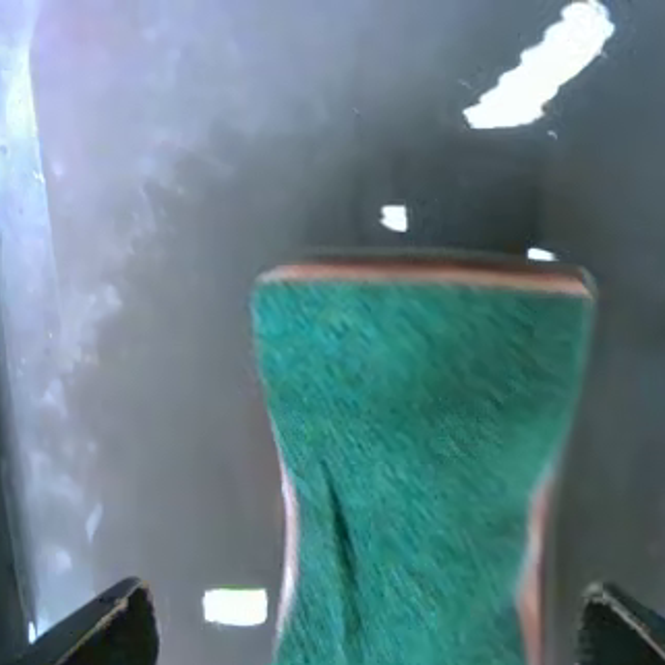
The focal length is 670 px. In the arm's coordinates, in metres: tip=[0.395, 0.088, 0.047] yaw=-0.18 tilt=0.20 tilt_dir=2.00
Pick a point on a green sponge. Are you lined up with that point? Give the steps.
Green sponge: pixel (413, 456)
Where the gripper would land: (379, 534)
Error right in the image ≈ 0.005 m
Error up in the image ≈ 0.015 m
Image right, in the arm's axes = (cos(yaw), sin(yaw)) = (cos(-0.18), sin(-0.18)) = (0.984, -0.179)
Image up, in the arm's axes = (-sin(yaw), cos(yaw)) = (0.179, 0.984)
Move = error right × image right + error up × image up = 0.005 × (0.984, -0.179) + 0.015 × (0.179, 0.984) = (0.008, 0.014) m
New position = tip + move = (0.395, 0.088) + (0.008, 0.014) = (0.403, 0.102) m
Length of the move = √(0.008² + 0.014²) = 0.016 m
Lined up (within 0.02 m)? 0.016 < 0.02, so yes
